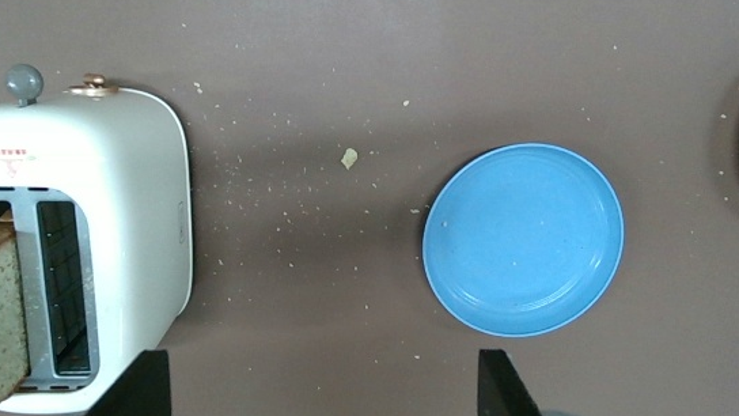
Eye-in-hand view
closest to end effector among the toaster and the plate seen at (525,227)	the toaster
